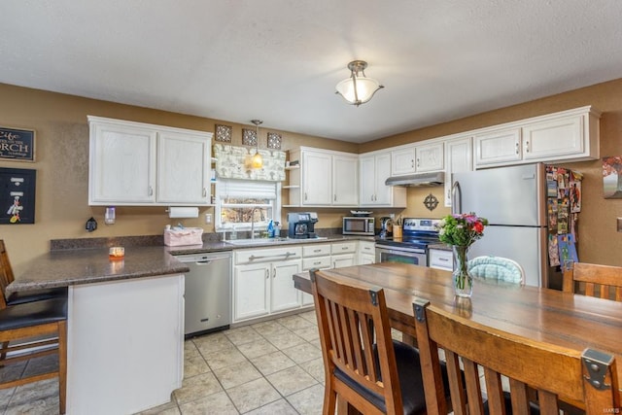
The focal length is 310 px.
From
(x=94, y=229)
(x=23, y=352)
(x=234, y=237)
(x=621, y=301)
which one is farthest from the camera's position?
(x=234, y=237)

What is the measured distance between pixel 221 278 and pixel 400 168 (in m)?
2.68

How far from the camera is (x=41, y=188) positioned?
2.94 metres

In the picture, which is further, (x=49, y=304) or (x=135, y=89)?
(x=135, y=89)

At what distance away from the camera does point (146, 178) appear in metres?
3.16

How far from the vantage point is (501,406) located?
743mm

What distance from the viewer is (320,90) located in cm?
299

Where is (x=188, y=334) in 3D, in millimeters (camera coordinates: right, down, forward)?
(-1208, 1251, 3064)

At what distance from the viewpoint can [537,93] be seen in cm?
301

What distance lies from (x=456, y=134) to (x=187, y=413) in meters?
3.65

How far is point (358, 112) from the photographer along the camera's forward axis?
143 inches

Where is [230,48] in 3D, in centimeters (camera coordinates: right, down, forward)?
(-57, -113, 222)

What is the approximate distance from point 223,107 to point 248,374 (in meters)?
2.66

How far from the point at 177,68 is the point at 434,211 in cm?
336

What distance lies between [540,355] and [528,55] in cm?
248

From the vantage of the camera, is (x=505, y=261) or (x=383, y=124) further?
(x=383, y=124)

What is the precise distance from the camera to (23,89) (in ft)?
9.43

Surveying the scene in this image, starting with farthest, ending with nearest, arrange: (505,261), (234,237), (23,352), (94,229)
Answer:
(234,237), (94,229), (23,352), (505,261)

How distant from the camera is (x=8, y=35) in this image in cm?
205

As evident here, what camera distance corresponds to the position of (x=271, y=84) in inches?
111

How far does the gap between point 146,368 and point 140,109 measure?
265 centimetres

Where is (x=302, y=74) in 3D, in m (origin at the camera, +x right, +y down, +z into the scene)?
(-0.07, -1.12, 2.63)

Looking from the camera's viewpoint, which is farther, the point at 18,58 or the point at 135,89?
the point at 135,89
